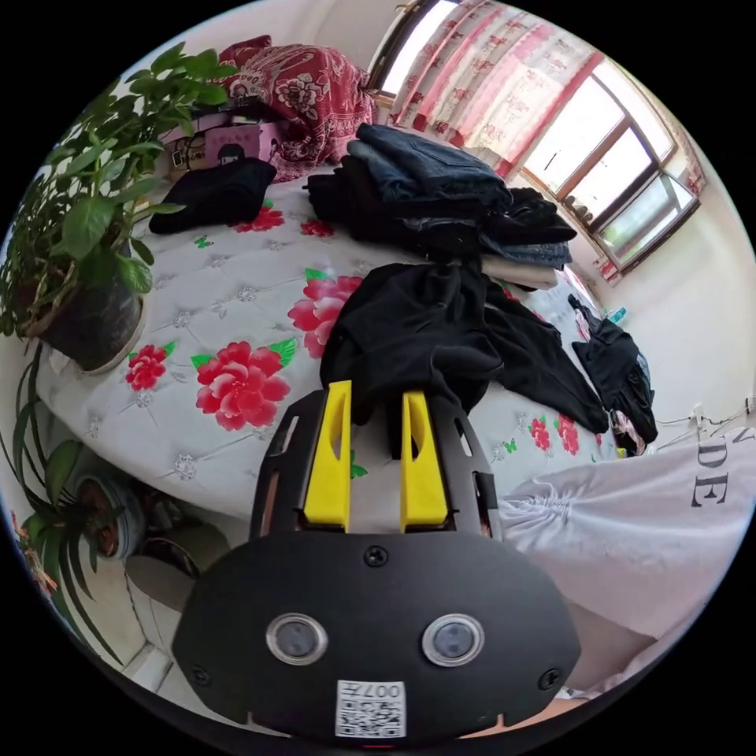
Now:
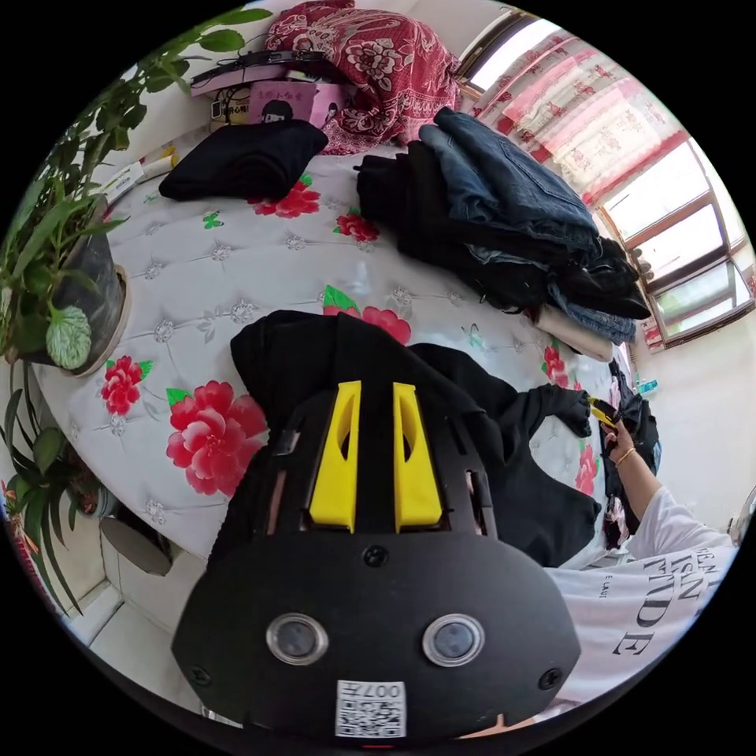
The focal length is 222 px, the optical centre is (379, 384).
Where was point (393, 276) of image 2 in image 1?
[353, 255]
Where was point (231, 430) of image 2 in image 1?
[253, 374]
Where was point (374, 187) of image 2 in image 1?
[323, 193]
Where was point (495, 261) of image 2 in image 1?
[427, 226]
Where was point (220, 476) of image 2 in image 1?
[248, 410]
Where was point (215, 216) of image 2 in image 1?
[204, 238]
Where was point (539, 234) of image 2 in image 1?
[453, 195]
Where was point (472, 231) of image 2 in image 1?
[403, 208]
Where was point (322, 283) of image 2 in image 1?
[302, 267]
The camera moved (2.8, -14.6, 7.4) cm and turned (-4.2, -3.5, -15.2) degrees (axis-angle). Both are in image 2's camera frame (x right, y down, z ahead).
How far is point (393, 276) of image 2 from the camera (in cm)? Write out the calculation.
Match in image 1: (353, 255)
Lens distortion: too large to triangulate
Estimated depth ≈ 38.7 cm
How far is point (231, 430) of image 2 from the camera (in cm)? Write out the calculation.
Match in image 1: (253, 374)
Lens distortion: too large to triangulate
Estimated depth ≈ 24.6 cm
